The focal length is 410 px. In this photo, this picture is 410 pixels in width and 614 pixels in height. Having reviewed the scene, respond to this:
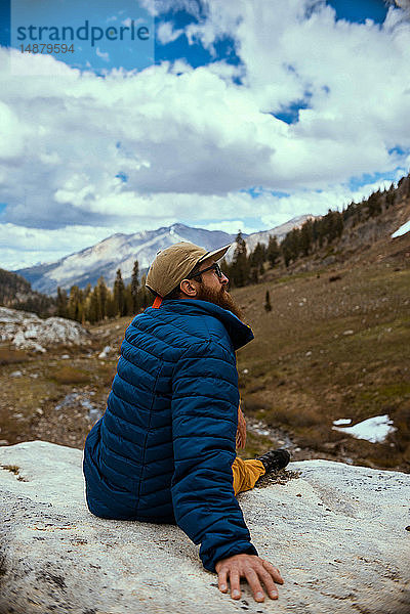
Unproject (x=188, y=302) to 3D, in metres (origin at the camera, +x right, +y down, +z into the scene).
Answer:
(-0.15, -0.04, 3.79)

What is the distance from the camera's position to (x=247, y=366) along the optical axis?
31.0 m

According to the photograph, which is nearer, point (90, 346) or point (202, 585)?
point (202, 585)

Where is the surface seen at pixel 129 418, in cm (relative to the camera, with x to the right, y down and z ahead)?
(-66, 98, 364)

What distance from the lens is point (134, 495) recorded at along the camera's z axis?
3.79 metres

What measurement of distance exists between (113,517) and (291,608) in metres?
1.98

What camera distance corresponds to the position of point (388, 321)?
29938 mm

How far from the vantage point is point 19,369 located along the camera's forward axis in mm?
32438

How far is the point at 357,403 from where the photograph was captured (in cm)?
1917

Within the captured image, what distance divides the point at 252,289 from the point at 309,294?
2692 cm

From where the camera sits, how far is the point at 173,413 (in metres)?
3.28

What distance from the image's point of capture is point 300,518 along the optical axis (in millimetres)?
4520

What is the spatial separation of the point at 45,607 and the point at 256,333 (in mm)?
39504

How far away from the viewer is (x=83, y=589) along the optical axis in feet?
8.87

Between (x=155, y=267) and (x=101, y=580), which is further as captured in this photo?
(x=155, y=267)

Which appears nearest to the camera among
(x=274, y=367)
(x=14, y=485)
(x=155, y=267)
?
(x=155, y=267)

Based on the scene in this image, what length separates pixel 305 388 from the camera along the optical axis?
75.8ft

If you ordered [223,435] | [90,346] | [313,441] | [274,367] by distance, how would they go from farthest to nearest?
1. [90,346]
2. [274,367]
3. [313,441]
4. [223,435]

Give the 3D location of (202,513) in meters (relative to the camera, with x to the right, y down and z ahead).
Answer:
(-0.02, 1.44, 2.88)

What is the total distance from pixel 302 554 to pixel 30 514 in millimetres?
2552

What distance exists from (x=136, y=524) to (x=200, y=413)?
1.59m

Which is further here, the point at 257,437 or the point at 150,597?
the point at 257,437

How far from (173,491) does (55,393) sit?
2407cm
